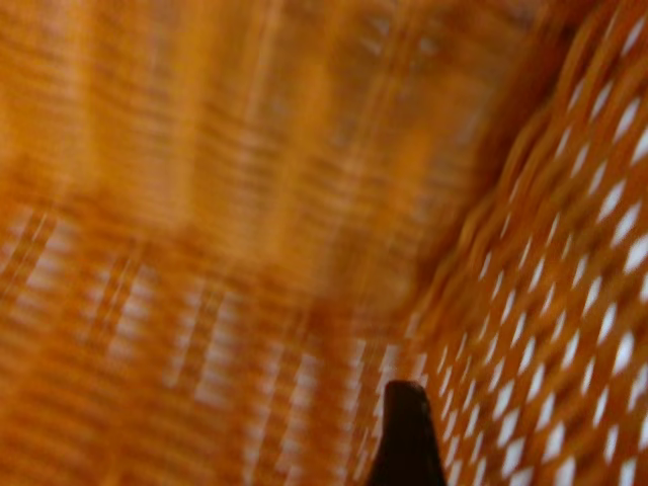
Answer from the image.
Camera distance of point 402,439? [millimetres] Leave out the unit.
98

